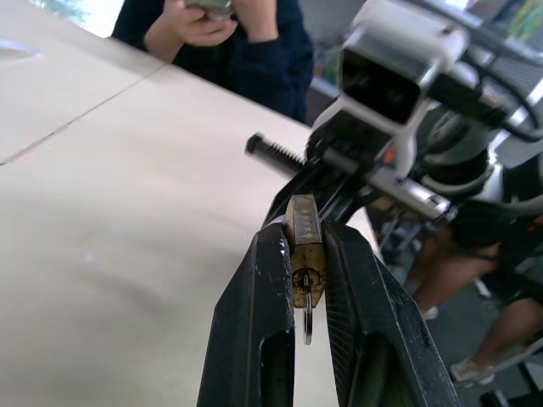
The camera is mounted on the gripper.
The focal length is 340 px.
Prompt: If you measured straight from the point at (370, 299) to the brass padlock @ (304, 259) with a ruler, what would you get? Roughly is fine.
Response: 3 cm

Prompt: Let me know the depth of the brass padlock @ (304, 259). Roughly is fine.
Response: 9 cm

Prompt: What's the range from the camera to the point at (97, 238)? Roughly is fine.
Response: 24 cm

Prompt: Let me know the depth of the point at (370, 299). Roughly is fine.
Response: 6 cm

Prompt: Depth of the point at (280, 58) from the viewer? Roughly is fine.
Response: 67 cm

